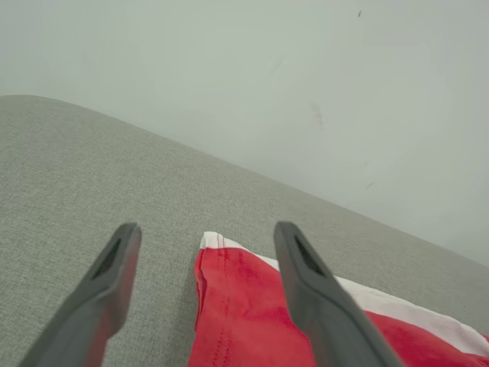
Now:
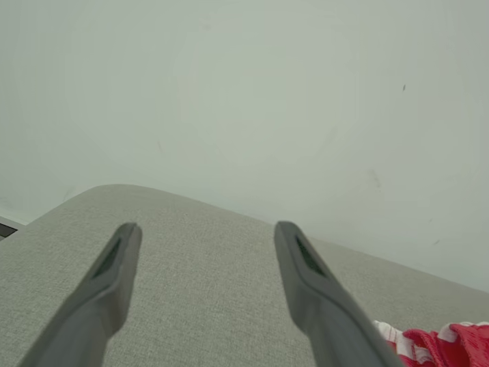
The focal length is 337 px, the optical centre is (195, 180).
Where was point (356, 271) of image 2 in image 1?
[283, 203]
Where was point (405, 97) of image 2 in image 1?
[357, 27]
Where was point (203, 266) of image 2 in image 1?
[114, 188]
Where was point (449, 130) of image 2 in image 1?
[394, 69]
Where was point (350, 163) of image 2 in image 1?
[293, 96]
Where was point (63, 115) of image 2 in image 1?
out of view
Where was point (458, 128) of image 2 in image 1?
[404, 67]
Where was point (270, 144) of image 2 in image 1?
[211, 67]
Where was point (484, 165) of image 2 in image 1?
[422, 109]
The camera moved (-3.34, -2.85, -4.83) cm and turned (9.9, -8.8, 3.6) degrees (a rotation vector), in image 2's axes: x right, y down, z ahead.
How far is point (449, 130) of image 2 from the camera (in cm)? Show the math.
Match in image 1: (394, 69)
Lens distortion: too large to triangulate
Estimated depth ≈ 56.5 cm
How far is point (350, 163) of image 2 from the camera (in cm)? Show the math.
Match in image 1: (293, 96)
Lens distortion: small
With the camera's turn undone = (293, 96) rotated by (-9.9, 8.8, -3.6) degrees = (344, 145)
Disparity in y = 145 − 163 = -18 px
Pixels from centre = 145 − 180 = -35 px
Depth = (focal length × move down − pixels from centre × move ahead) / disparity = (337 × (-2.85) − (-35) × (-4.83)) / (-18) = (-960.45 − 169.05) / (-18) = -1129.5 / (-18) = 62.8 cm
